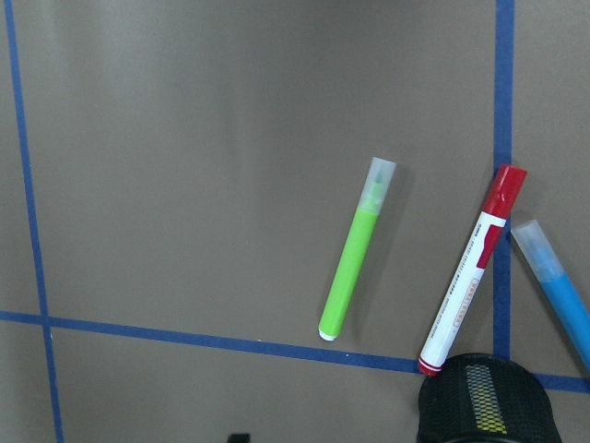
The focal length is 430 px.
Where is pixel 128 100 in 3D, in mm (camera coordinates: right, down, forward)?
(-135, -97, 345)

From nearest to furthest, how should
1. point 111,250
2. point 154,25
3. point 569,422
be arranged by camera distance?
point 569,422 → point 154,25 → point 111,250

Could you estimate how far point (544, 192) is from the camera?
0.256 meters

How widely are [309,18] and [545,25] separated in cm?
14.3

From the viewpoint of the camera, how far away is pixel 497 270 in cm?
27.2

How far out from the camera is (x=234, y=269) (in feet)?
1.096

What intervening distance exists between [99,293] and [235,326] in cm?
13.8

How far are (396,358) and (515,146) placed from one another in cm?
16.1

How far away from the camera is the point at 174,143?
33.6 centimetres

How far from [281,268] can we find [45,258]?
0.785 feet

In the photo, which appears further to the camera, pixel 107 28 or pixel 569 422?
pixel 107 28

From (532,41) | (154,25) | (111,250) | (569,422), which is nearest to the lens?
(532,41)

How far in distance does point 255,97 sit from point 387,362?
0.213 meters

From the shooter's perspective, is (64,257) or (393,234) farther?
(64,257)

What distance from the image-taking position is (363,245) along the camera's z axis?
28.9 cm

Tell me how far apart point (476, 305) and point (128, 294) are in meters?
0.281

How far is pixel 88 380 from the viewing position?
0.405 meters

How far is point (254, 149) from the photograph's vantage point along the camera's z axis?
0.314 metres

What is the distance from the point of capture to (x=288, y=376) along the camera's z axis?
33.2 centimetres

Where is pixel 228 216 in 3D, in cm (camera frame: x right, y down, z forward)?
(-5.2, -0.3, 32.9)

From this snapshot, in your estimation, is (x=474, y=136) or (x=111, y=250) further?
(x=111, y=250)

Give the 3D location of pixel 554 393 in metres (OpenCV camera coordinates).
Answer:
(0.165, 0.111, 0.270)

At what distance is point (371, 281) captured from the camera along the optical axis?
0.299 metres
